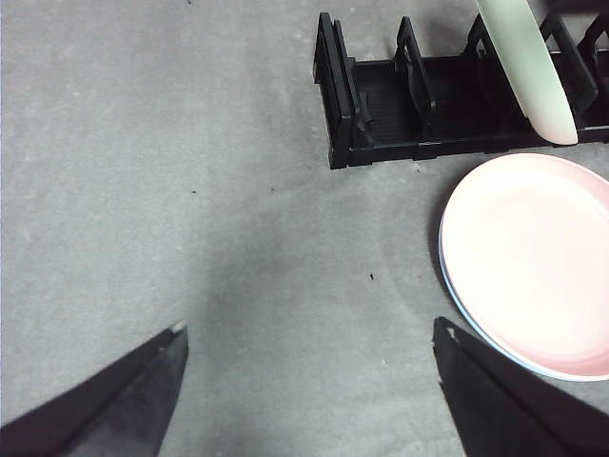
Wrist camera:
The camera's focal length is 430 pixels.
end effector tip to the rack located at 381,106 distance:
36.4 cm
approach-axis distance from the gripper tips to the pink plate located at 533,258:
25.3 cm
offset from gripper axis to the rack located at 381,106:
right 7.0 cm / up 3.4 cm
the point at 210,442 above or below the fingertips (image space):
below
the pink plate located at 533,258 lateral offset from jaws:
right 19.9 cm
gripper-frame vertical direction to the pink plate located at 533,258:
down
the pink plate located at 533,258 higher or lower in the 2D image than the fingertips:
higher
